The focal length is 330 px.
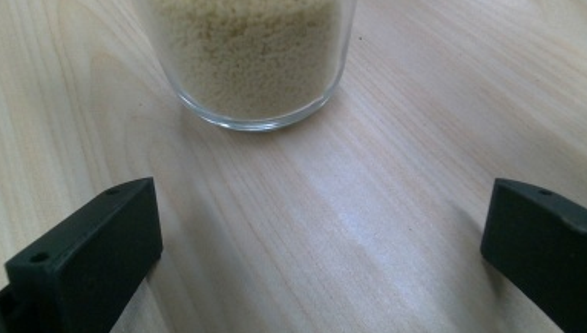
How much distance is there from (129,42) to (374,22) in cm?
9.7

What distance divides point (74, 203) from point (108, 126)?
27 millimetres

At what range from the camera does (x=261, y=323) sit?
3.28 inches

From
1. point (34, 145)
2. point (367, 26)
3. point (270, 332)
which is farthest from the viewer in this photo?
point (367, 26)

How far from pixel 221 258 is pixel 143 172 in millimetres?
38

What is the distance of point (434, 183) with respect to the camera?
0.335 feet

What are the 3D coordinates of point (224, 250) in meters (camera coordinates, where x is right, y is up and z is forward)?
(-0.019, -0.023, 0.091)

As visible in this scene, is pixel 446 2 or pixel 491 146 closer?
pixel 491 146

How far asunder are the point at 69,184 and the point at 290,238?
0.225 feet

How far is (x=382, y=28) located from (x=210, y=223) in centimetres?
10.1

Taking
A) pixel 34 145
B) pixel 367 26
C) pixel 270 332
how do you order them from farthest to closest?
pixel 367 26 > pixel 34 145 > pixel 270 332

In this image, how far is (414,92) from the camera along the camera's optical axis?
4.69 inches

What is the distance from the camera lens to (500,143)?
0.11 metres

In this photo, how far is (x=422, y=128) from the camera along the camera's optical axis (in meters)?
0.11

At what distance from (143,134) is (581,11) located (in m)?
0.18

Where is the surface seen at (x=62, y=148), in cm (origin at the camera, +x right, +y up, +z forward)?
(-7.4, 0.6, 10.5)

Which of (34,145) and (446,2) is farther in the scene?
(446,2)

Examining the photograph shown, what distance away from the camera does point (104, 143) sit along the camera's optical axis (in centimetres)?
10.6

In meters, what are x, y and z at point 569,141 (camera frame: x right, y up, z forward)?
(0.092, 0.008, 0.111)

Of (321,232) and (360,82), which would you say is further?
(360,82)

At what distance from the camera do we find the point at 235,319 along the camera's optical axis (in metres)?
0.08

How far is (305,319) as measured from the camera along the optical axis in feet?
0.28

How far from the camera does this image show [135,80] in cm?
11.8
